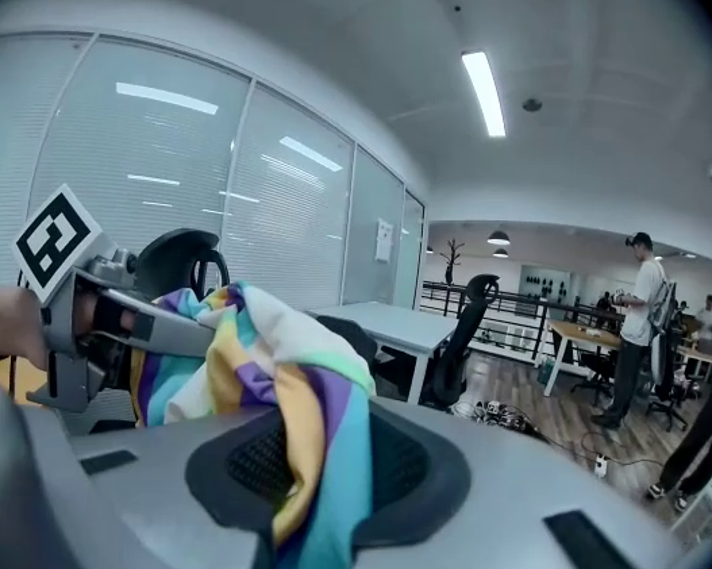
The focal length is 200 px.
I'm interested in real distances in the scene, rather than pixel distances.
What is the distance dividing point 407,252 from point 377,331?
2.045m

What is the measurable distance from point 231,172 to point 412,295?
3.043m

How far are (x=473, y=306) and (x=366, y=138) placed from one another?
6.362 ft

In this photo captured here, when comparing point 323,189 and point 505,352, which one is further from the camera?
point 505,352

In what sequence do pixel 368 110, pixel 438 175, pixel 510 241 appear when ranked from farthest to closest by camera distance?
pixel 510 241 > pixel 438 175 > pixel 368 110

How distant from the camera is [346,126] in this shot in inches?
65.40

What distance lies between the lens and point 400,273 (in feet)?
9.466

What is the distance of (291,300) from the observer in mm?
1458

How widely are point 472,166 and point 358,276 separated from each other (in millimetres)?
2840

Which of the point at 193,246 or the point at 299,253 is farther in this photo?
the point at 299,253

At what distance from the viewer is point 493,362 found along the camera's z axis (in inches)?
100.78

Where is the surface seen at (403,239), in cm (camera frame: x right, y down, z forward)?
(66.9, -62.6, 284.1)

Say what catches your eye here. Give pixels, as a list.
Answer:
- garment [295,468]

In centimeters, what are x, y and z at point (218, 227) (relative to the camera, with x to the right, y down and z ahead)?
(-77.2, -32.9, 98.5)

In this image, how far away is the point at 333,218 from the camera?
66.58 inches

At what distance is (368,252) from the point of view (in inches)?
84.58

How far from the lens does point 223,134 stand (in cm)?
89.3

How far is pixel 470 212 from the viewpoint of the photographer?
3.075 metres
